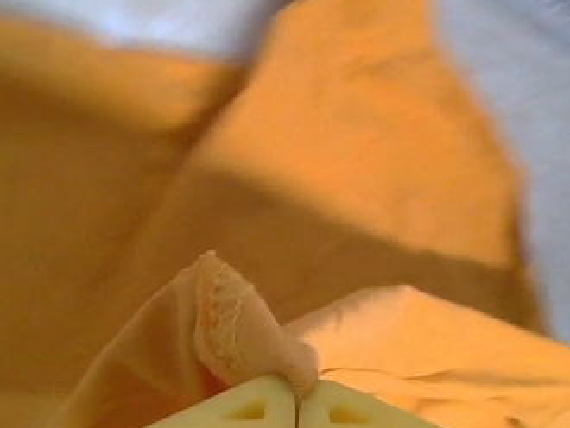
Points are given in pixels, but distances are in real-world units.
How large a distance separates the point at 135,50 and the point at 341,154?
15.4cm

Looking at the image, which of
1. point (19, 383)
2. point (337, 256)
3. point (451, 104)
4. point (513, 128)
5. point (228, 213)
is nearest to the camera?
point (19, 383)

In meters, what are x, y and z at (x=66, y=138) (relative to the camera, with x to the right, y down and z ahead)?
(-0.103, -0.036, 0.320)

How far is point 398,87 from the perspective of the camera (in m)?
0.49

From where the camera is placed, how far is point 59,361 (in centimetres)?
29.5

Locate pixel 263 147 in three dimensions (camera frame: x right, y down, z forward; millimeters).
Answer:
(-13, -40, 401)

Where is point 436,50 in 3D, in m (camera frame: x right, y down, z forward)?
(0.120, -0.129, 0.529)

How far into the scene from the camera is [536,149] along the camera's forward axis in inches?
26.52

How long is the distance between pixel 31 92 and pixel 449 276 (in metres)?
0.32

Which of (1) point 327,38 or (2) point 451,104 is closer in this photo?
(1) point 327,38

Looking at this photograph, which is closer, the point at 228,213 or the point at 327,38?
the point at 228,213

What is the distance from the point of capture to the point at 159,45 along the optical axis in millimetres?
375

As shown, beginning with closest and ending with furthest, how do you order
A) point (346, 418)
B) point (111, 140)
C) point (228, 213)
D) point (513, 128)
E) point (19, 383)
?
point (346, 418), point (19, 383), point (111, 140), point (228, 213), point (513, 128)

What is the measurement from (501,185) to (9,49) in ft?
1.30

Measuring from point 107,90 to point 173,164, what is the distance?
0.05 m

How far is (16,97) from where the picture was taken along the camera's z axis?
307 mm

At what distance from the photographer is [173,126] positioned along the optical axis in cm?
36.2

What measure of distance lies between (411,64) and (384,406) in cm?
44.9

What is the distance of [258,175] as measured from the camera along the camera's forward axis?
39.3 centimetres

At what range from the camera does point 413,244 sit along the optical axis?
1.582 feet

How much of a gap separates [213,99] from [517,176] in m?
0.30

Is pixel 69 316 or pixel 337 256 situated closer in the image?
pixel 69 316

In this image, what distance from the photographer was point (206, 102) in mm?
379
